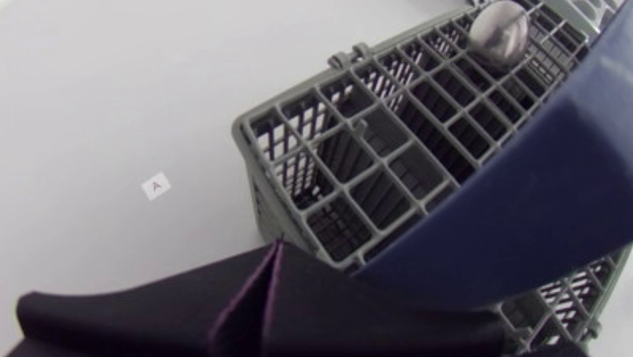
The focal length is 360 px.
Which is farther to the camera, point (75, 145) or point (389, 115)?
point (75, 145)

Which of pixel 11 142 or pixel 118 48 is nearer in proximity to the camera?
pixel 11 142

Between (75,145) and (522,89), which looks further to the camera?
(75,145)

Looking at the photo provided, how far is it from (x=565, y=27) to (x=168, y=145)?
285mm

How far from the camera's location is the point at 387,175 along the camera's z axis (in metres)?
0.129

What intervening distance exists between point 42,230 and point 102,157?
0.244ft

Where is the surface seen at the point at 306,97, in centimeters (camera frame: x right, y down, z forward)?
(-0.4, -3.3, 14.3)

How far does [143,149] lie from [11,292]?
0.506 feet

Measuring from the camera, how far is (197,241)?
0.721ft

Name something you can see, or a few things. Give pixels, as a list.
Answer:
- blue handle (568,135)
- cutlery basket (362,153)

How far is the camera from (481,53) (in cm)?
14.5

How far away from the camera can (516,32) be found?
5.30 inches

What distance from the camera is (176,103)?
0.859 ft

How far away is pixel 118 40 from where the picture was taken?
0.285 metres

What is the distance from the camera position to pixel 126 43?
285 millimetres

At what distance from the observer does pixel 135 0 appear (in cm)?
31.2

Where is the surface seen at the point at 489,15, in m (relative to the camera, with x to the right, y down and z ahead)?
(0.080, -0.073, 0.139)

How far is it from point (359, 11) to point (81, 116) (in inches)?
10.88
